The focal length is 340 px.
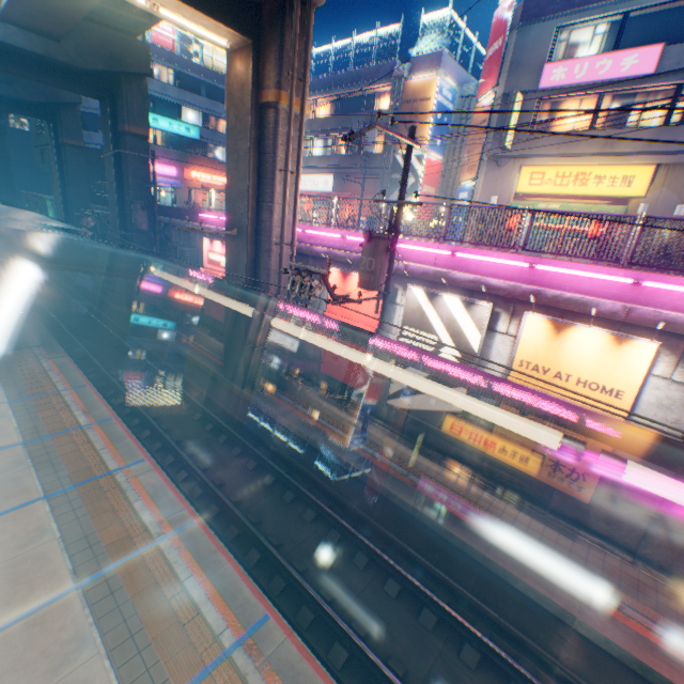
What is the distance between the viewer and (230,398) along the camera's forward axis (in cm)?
1555

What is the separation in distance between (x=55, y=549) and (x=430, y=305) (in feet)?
36.1

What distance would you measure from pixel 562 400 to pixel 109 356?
74.3ft

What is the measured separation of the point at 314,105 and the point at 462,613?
35.9 meters

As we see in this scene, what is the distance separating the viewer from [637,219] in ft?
26.7

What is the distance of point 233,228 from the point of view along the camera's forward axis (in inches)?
527

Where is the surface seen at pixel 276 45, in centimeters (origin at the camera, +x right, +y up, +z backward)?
(-209, 942, -1086)

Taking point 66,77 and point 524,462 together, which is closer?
point 524,462

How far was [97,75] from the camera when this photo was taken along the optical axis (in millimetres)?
18516

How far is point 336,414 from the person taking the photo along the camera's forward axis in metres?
13.9

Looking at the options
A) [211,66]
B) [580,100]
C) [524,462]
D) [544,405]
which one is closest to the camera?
[544,405]

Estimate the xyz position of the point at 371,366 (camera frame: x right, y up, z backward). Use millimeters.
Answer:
(185, -151, -2154)

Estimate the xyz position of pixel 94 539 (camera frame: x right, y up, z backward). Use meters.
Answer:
(-5.54, -4.42, -7.66)

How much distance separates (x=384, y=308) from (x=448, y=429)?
4378 millimetres

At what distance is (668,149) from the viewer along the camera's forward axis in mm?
14664

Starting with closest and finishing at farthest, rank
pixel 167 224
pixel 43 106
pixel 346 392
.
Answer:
pixel 346 392 → pixel 167 224 → pixel 43 106

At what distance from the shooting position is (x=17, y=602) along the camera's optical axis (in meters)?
6.30

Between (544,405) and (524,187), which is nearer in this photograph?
(544,405)

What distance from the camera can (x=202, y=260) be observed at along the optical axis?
20.9 metres

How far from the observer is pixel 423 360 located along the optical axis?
6.48 ft

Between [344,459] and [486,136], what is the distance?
19621 millimetres

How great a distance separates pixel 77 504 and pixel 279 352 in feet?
27.1

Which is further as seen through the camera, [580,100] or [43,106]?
[43,106]
